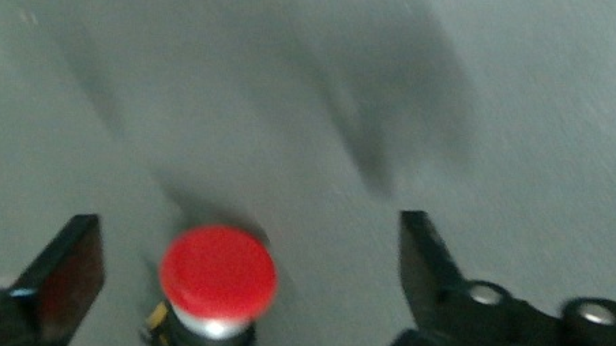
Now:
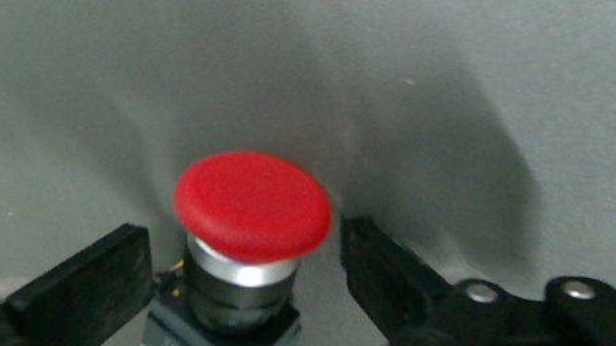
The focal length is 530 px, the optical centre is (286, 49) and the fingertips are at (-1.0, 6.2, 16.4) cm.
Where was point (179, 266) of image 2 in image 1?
[162, 314]
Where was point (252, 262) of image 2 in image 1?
[217, 323]
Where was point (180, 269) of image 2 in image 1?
[164, 319]
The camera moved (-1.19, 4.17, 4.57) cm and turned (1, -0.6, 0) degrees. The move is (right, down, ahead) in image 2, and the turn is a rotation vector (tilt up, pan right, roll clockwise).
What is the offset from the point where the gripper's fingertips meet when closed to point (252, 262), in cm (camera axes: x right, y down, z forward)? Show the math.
Match in image 1: (217, 323)
Lens distortion: small
With the camera's turn undone = (217, 323) rotated by (-1, 0.6, 0) degrees = (222, 334)
Parallax in y = 334 − 262 = 72 px
Pixels from centre = 334 − 49 = 285 px
Depth = (focal length × move down − pixels from centre × move ahead) / parallax = (530 × 4.17 − 285 × 4.57) / 72 = (2210.1 − 1302.45) / 72 = 907.65 / 72 = 12.6 cm
Right of the camera = (x − centre x) × depth / focal length = (252 − 286) × 12.6 / 530 = -0.8 cm
Down from the camera = (y − centre y) × depth / focal length = (262 − 49) × 12.6 / 530 = 5.1 cm
From the fingertips = (right, down, depth) − fingertips = (-0.8, 5.1, 12.6) − (-1.0, 6.2, 16.4) = (0.2, -1.1, -3.8) cm
Would closing now pinch that exact spot? maybe
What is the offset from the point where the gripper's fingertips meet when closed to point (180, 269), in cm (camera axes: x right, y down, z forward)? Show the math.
Match in image 1: (164, 319)
Lens distortion: small
With the camera's turn undone = (164, 319) rotated by (-1, 0.6, 0) degrees = (169, 330)
Parallax in y = 330 − 269 = 61 px
Pixels from centre = 330 − 49 = 281 px
Depth = (focal length × move down − pixels from centre × move ahead) / parallax = (530 × 4.17 − 281 × 4.57) / 61 = (2210.1 − 1284.17) / 61 = 925.93 / 61 = 15.2 cm
Right of the camera = (x − centre x) × depth / focal length = (180 − 286) × 15.2 / 530 = -3.0 cm
Down from the camera = (y − centre y) × depth / focal length = (269 − 49) × 15.2 / 530 = 6.3 cm
From the fingertips = (right, down, depth) − fingertips = (-3.0, 6.3, 15.2) − (-1.0, 6.2, 16.4) = (-2.0, 0.1, -1.2) cm
Would closing now pinch that exact spot? maybe
